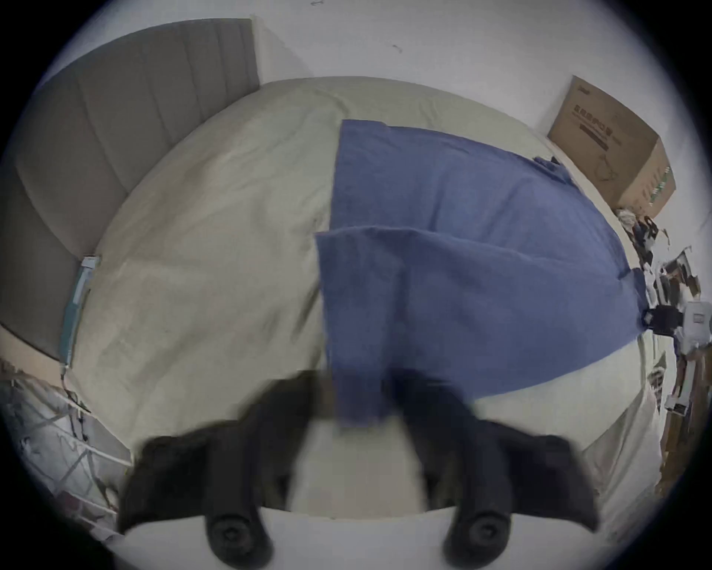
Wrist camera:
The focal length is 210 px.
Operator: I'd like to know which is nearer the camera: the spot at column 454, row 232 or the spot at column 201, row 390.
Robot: spot at column 201, row 390
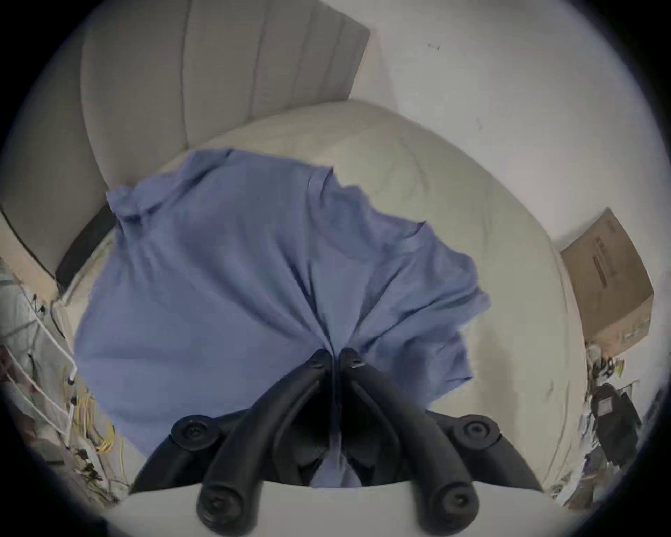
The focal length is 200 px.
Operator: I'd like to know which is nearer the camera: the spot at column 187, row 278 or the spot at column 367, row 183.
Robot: spot at column 187, row 278
